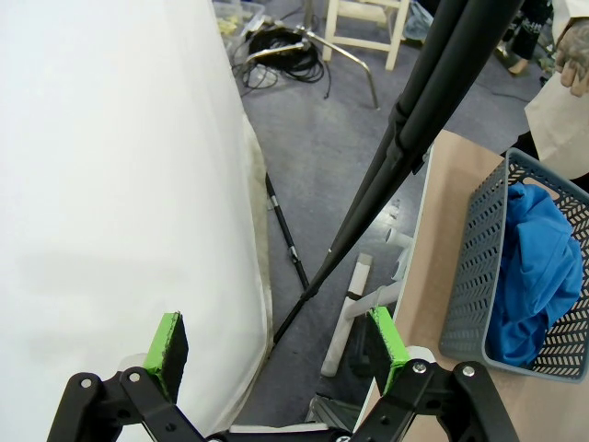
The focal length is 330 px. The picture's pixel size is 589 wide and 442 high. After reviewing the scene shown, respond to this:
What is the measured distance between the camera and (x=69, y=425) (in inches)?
2.64

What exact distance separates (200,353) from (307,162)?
1080 mm

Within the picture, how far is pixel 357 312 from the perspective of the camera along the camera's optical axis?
3.819 ft

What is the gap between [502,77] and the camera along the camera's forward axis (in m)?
1.799

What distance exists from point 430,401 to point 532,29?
2638mm

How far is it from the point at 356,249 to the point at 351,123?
62.6cm

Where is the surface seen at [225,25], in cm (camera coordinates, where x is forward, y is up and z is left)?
(163.2, 114.3, 36.3)

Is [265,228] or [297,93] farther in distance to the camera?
[297,93]

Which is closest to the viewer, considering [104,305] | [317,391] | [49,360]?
[49,360]

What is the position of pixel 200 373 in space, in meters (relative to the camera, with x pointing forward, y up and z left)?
(0.598, -0.287, 0.175)

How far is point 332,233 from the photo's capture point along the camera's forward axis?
1399 millimetres

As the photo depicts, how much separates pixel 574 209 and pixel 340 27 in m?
1.841

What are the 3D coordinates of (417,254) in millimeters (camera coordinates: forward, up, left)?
(469, -41, -190)

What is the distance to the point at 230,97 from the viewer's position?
1.160 metres

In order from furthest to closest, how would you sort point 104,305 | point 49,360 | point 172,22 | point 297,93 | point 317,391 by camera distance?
1. point 297,93
2. point 317,391
3. point 172,22
4. point 104,305
5. point 49,360

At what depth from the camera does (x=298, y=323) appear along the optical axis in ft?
4.227

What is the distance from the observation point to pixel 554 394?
0.401 metres

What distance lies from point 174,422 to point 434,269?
0.462 metres

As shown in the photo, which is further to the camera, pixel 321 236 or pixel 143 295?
pixel 321 236

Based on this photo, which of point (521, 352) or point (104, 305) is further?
point (521, 352)

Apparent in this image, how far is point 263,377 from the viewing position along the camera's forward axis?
1213 mm

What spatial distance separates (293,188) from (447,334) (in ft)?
3.619

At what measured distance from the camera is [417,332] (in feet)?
1.421
